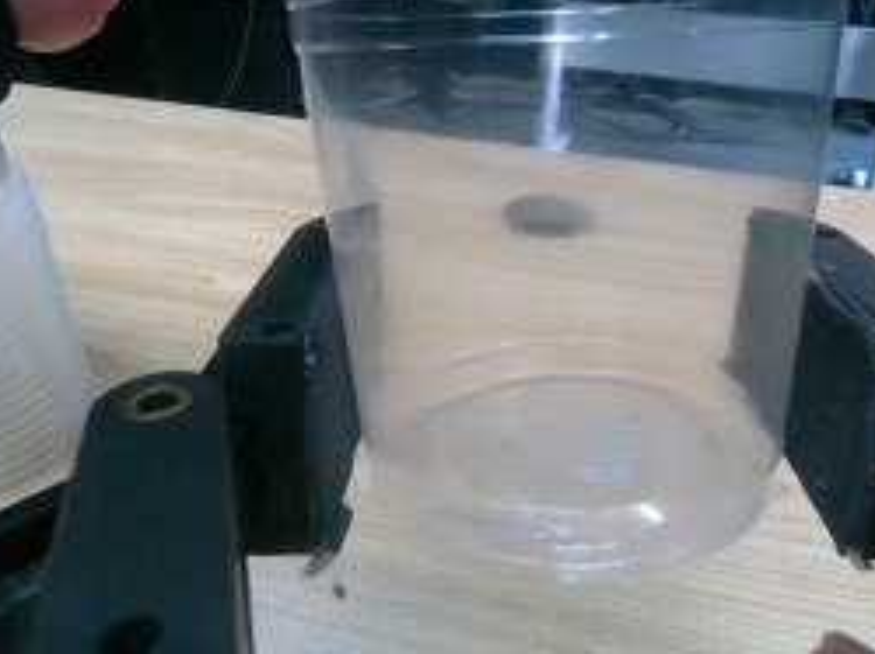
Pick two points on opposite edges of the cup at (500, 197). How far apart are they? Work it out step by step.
Actual span ≈ 4.9 cm
Edges: (322, 172), (807, 242)
Span in pixels = √((807 - 322)² + (242 - 172)²) = 490 px
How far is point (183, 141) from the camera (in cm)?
48.9
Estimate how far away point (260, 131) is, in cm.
50.6
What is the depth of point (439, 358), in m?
0.078
